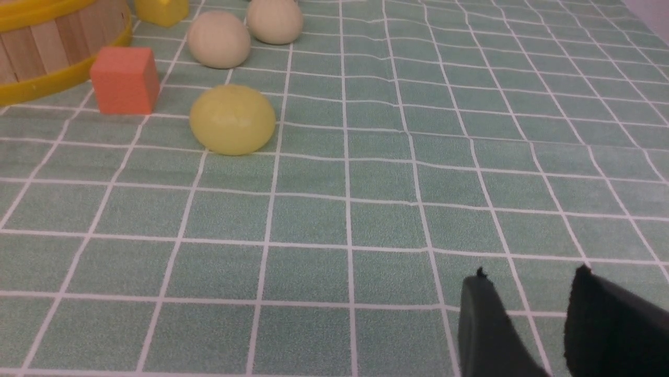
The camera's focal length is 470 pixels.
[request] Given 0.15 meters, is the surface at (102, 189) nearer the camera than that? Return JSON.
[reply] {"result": false}
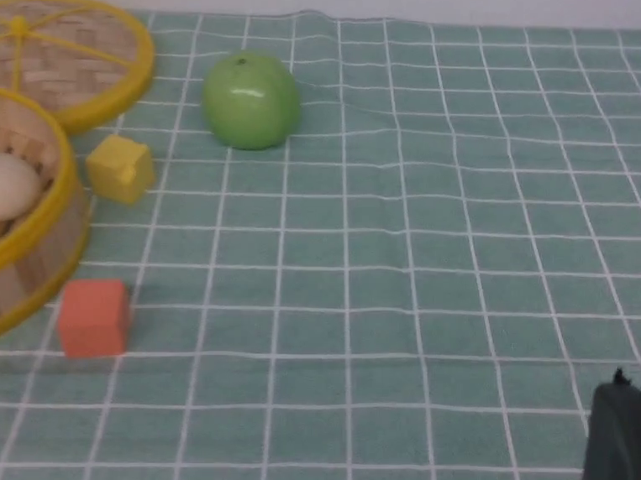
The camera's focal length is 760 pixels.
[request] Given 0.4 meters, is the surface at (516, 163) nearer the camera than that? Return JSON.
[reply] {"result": false}
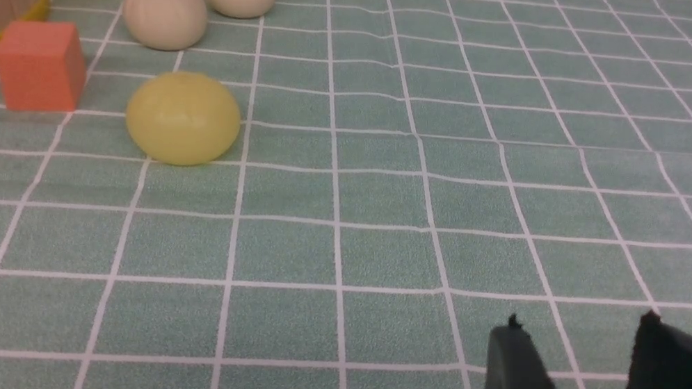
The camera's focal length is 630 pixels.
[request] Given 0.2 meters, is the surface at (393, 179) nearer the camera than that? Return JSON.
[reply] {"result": false}
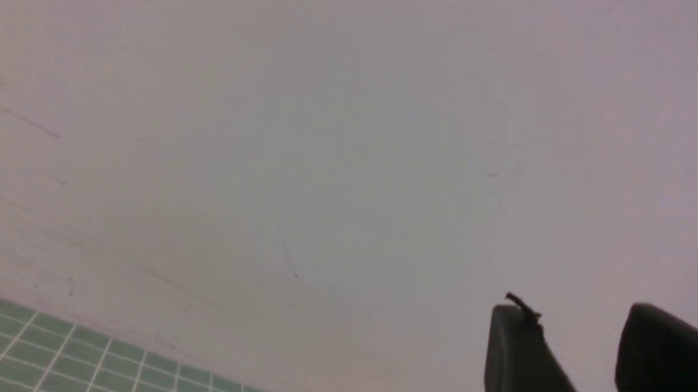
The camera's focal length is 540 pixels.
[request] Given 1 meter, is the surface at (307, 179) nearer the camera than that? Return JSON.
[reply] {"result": true}
